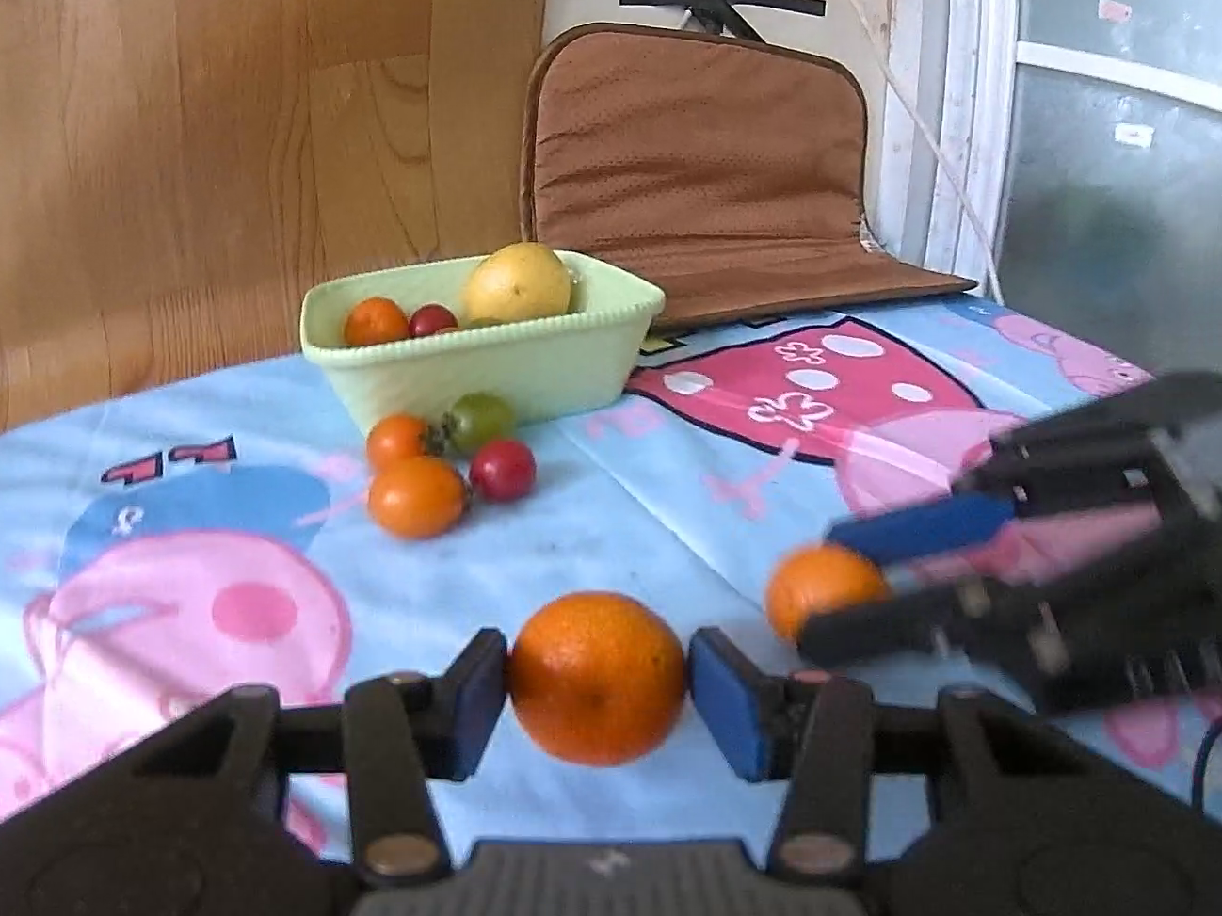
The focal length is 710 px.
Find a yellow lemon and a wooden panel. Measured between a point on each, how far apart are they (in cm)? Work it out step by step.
Yellow lemon: pixel (519, 280), depth ≈ 38.0 cm
Wooden panel: pixel (168, 71), depth ≈ 33.4 cm
Offset across the image ≈ 28.5 cm
Depth offset = 38.0 − 33.4 = 4.6 cm
Distance = √(offset across the image² + depth offset²) = √(28.5² + 4.6²) = 28.9 cm
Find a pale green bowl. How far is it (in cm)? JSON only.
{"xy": [489, 377], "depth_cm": 30.0}
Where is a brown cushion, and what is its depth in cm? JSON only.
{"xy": [696, 165], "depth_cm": 55.8}
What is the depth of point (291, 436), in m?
0.325
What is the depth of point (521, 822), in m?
0.157
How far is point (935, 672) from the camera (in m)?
0.196
